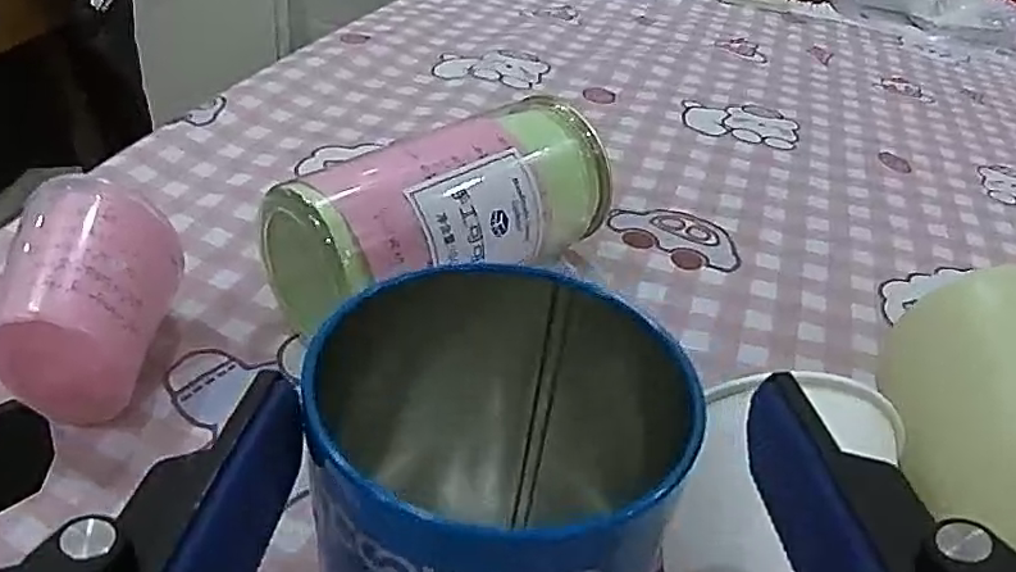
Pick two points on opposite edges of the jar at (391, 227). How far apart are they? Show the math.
Actual size ≈ 14.3 cm
Edges: (266, 267), (607, 159)
Apparent size = sqrt((607 - 266)^2 + (267 - 159)^2) = 358 px
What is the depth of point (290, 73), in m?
0.500
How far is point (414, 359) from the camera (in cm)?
14.2
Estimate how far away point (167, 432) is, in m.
0.240
